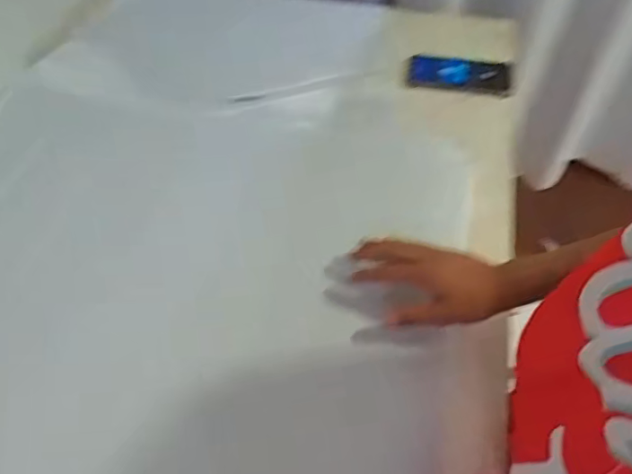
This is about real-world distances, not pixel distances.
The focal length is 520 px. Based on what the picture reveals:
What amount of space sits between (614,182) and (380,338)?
37.43 inches

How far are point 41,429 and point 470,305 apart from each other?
1.816ft

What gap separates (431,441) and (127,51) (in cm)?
81.3

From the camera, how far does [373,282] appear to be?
1.804 ft

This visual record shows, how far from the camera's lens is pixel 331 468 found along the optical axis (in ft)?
1.644

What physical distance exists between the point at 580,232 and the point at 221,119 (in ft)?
3.042

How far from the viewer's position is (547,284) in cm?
50.0

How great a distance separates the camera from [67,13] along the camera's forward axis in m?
0.887

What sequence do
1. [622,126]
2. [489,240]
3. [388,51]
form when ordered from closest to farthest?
[489,240]
[388,51]
[622,126]

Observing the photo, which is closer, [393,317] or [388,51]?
[393,317]

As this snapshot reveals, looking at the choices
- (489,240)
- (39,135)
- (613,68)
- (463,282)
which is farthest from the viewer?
(613,68)

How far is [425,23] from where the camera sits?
3.076 ft

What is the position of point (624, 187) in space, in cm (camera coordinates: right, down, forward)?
(72.4, -11.7, 122.1)

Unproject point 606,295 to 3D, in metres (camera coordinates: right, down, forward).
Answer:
(0.176, 0.036, 0.315)

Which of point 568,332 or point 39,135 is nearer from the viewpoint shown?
point 568,332

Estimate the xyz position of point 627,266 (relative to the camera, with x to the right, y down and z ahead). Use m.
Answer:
(0.182, 0.017, 0.304)

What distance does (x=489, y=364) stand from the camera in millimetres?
535

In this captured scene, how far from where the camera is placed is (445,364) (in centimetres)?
54.0

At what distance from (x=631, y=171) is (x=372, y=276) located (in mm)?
934

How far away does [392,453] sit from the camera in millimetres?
508

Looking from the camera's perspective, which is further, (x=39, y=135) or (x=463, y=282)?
(x=39, y=135)

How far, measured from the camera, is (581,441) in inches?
11.67

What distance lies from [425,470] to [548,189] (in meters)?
0.951
